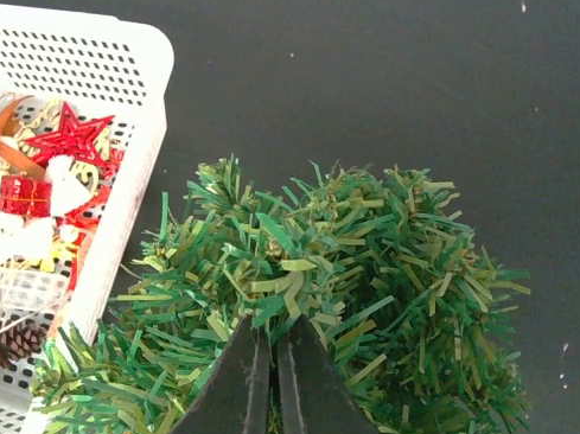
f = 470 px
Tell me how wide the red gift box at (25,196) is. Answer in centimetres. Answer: 4.1 cm
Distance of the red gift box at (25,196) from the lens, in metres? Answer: 0.410 m
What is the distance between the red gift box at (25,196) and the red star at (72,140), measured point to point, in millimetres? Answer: 75 mm
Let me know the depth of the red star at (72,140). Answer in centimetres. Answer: 45.7 cm
